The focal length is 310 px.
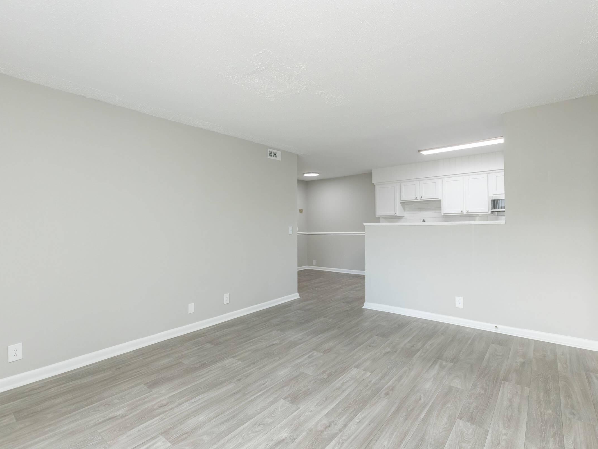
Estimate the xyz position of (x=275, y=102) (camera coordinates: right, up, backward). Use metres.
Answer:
(-0.24, 1.22, -3.15)

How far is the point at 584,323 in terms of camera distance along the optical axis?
3.12m

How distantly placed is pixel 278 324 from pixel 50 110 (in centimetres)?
323

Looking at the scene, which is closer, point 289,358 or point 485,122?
point 289,358

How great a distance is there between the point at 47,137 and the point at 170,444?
8.69 feet

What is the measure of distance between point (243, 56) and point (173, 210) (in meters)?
2.02

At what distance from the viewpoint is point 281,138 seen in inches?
176

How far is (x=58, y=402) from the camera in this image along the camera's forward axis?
2.30 meters

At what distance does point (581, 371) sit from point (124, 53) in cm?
437

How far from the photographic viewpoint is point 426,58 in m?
2.34

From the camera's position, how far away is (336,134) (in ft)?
14.2

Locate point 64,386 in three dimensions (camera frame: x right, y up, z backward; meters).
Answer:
(-1.88, -1.30, -2.52)

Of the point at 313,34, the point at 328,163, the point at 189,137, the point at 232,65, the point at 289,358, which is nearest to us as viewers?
the point at 313,34

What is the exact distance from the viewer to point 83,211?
2940 millimetres

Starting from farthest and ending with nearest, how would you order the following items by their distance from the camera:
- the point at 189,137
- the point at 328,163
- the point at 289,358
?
the point at 328,163 → the point at 189,137 → the point at 289,358

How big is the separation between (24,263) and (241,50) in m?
2.46

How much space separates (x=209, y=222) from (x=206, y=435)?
256cm

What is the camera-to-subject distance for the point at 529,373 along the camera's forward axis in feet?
8.62

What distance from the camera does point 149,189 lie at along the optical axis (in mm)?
3430

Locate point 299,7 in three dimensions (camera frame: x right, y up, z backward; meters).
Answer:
(0.00, 1.22, -1.76)

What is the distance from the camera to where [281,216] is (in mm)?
5141

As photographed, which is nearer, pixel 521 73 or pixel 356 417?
pixel 356 417

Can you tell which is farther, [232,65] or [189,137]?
[189,137]
